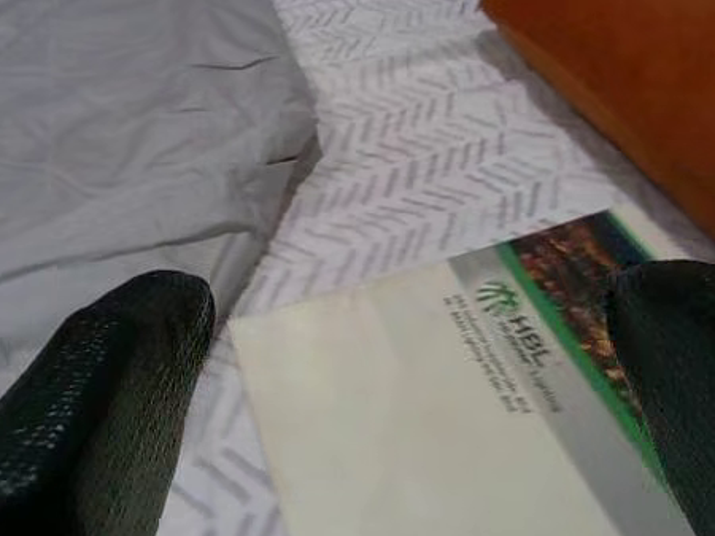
- depth of the surface at (x=714, y=492): 0.074 meters
- depth of the booklet at (x=458, y=414): 0.330 meters
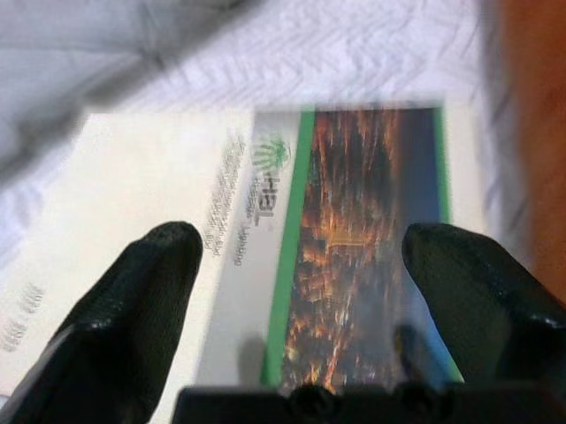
- depth of the surface at (x=446, y=108): 0.210 meters
- depth of the surface at (x=313, y=71): 0.250 meters
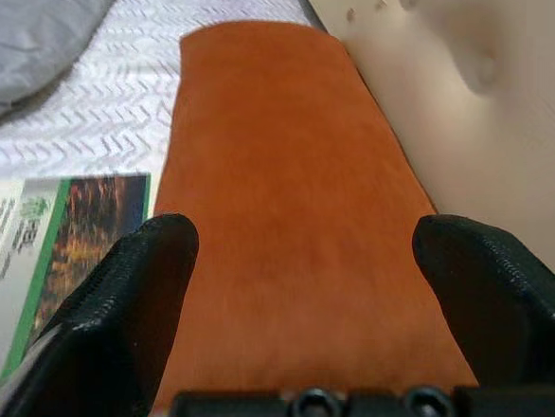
- depth of the booklet at (x=38, y=251): 0.334 meters
- depth of the surface at (x=494, y=235): 0.077 meters
